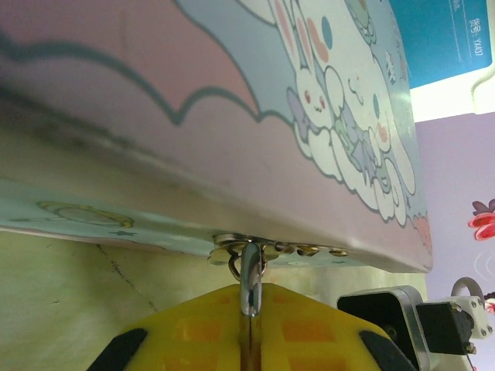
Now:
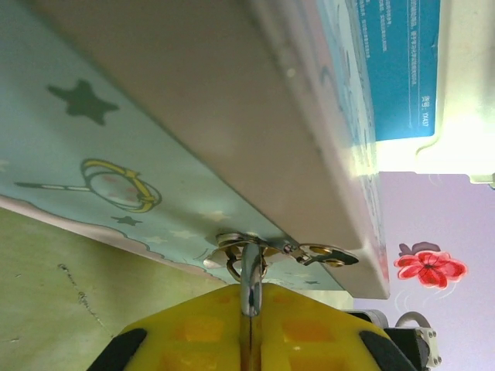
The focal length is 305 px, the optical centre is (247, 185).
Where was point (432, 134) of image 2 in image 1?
[489, 64]
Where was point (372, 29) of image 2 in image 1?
out of view
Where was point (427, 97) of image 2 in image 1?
[476, 20]
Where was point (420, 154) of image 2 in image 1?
[476, 92]
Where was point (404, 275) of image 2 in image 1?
[482, 235]
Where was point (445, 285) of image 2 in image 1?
out of view
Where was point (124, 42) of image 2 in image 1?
out of view
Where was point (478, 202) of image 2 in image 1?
out of view
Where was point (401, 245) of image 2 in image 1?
[474, 203]
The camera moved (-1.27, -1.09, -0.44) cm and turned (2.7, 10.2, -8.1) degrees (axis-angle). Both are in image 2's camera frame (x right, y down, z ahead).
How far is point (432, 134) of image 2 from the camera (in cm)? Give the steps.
Match in image 1: (489, 64)
Lens distortion: small
Without the rotation = (489, 64) rotated by (-2.7, -10.2, 8.1) degrees = (420, 120)
Disparity in y = 120 - 134 = -14 px
Pixels from centre = 120 - 185 = -65 px
Depth = (focal length * move down - pixels from centre * move ahead) / disparity = (305 * (-1.09) - (-65) * (-0.44)) / (-14) = (-332.45 - 28.6) / (-14) = -361.05 / (-14) = 25.8 cm
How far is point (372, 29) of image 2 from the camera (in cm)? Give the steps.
Match in image 1: out of view, so can't triangulate
Depth ~ 20.6 cm
